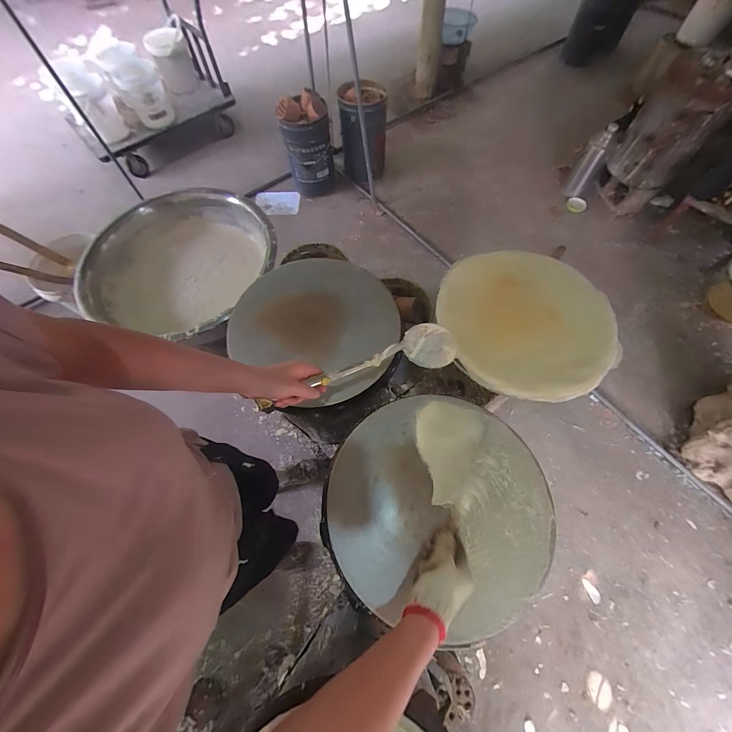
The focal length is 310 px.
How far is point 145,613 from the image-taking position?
0.21m

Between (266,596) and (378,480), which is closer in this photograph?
(378,480)

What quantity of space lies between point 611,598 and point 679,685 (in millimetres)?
278

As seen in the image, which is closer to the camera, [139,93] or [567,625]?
[567,625]

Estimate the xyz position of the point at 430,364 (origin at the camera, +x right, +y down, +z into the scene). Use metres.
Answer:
(0.123, -0.003, 0.591)

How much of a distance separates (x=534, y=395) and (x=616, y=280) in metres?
1.76

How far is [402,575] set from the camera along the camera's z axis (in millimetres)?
506

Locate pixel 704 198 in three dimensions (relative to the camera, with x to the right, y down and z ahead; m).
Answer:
(1.803, -0.893, 1.660)

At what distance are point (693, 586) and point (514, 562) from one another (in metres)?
1.26

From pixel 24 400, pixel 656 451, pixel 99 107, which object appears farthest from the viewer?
pixel 99 107

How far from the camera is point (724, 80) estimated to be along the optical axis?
1.46m

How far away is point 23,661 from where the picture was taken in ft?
0.51

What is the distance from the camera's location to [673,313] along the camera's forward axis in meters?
1.71

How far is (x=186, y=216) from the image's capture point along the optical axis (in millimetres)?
1041

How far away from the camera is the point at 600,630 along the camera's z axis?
111.6 cm

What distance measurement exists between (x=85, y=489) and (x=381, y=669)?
342 mm

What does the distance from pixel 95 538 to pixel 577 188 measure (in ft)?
9.16

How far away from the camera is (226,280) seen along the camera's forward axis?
987 mm

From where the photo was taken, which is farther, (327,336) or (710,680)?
(710,680)

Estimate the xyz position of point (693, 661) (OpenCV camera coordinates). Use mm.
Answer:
(1118, 1010, 1066)

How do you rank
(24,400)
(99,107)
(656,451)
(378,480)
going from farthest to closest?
(99,107) → (656,451) → (378,480) → (24,400)

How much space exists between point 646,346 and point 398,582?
1.69 metres

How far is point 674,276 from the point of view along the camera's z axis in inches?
70.10
